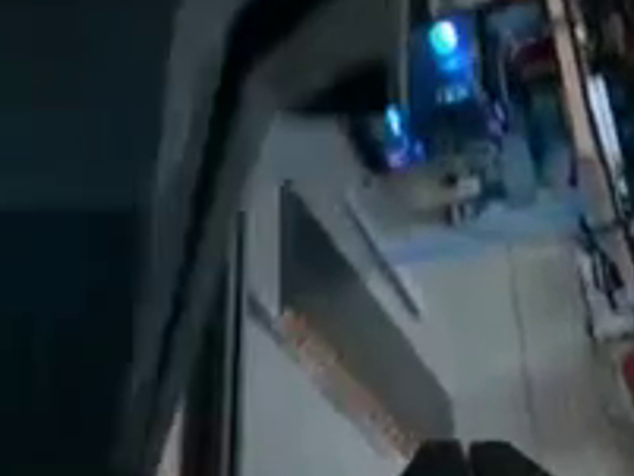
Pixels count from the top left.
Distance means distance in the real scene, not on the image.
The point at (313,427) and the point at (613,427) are 5.2 ft apart.
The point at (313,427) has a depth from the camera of 8.9 ft.
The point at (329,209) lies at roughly 11.2 ft from the camera.
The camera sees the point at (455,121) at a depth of 13.6 ft.
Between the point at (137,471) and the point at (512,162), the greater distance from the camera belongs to the point at (512,162).
